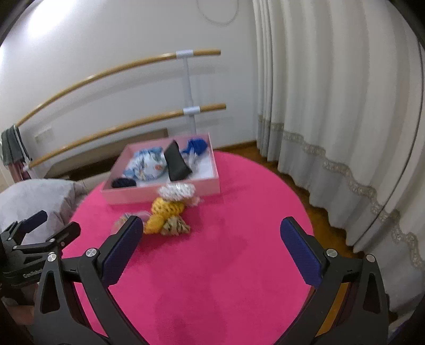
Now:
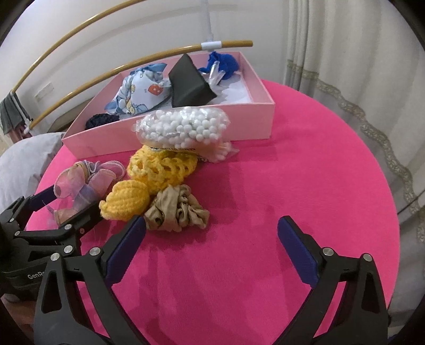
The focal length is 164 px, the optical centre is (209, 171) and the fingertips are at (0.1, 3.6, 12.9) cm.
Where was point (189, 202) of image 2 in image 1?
[182, 222]
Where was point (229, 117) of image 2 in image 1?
[196, 188]
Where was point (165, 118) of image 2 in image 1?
[170, 188]
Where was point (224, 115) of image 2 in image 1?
[193, 186]
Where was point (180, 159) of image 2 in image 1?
[176, 205]
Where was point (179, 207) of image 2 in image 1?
[178, 224]
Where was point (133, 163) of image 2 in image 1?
[155, 207]
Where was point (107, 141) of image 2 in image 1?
[133, 196]
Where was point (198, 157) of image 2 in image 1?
[184, 204]
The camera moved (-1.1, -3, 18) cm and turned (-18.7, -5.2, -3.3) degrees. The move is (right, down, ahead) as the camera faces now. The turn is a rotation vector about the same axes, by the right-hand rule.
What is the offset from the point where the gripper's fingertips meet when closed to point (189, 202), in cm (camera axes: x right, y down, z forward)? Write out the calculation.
Same point in image 1: (182, 222)
Lens distortion: too large to triangulate
Depth by eye ≈ 12.6 cm
Right of the camera = (x − centre x) × depth ÷ focal length = (189 − 209) × 12.6 ÷ 164 = -1.5 cm
Down from the camera = (y − centre y) × depth ÷ focal length = (202 − 171) × 12.6 ÷ 164 = 2.4 cm
Offset = (right, down, depth) − fingertips = (-1.5, 2.4, 12.6) − (0.1, 3.6, 12.9) = (-1.6, -1.2, -0.3) cm
If I closed now, would that point be between the fingertips? maybe
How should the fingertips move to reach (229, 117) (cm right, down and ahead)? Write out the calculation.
Same point in image 1: (196, 188)
Lens distortion: too large to triangulate
Depth by eye ≈ 15.2 cm
Right of the camera ≈ 1.9 cm
Down from the camera ≈ -5.2 cm
Offset = (right, down, depth) − fingertips = (1.9, -5.2, 15.2) − (0.1, 3.6, 12.9) = (1.8, -8.8, 2.3) cm
If I closed now, would that point be between the fingertips? no
